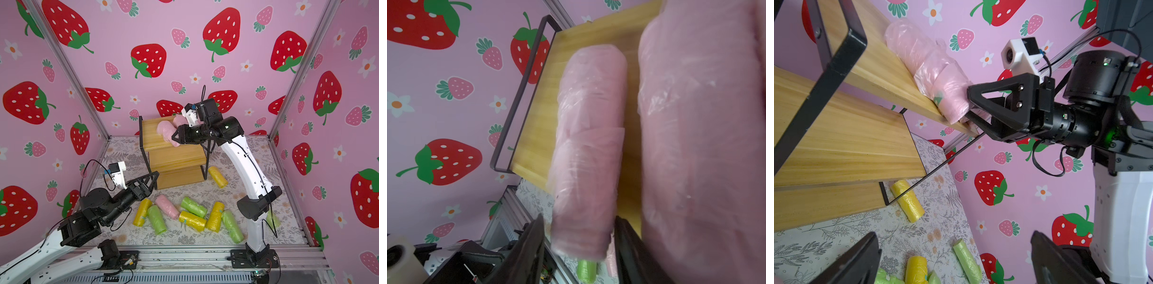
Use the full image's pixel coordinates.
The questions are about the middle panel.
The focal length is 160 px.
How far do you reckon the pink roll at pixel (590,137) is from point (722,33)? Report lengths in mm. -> 83
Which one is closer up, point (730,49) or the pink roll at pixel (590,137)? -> point (730,49)
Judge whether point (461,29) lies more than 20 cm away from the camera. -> Yes
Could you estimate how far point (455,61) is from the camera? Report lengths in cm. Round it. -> 48
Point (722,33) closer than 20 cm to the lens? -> Yes
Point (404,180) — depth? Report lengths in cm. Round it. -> 50
